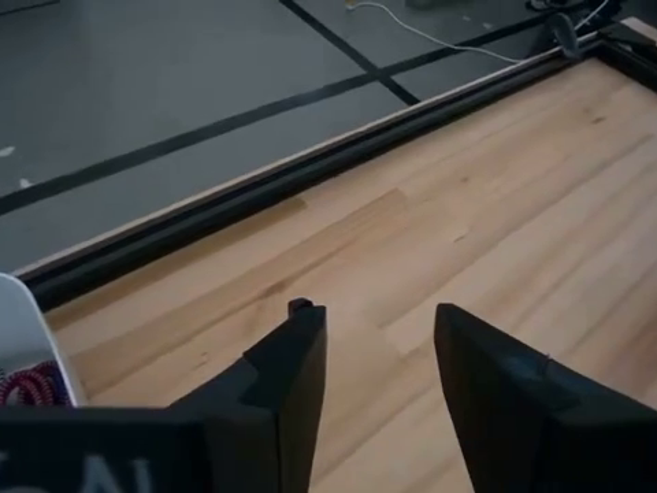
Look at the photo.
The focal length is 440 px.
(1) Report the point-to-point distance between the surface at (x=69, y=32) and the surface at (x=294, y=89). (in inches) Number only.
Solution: 41.0
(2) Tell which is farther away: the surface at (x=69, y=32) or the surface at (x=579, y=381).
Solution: surface at (x=69, y=32)
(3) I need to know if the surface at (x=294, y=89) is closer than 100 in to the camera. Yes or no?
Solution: yes
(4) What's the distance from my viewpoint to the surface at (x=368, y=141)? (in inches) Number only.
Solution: 15.4
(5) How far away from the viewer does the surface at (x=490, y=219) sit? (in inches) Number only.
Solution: 14.6
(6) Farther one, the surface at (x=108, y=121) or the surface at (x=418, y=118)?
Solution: surface at (x=108, y=121)
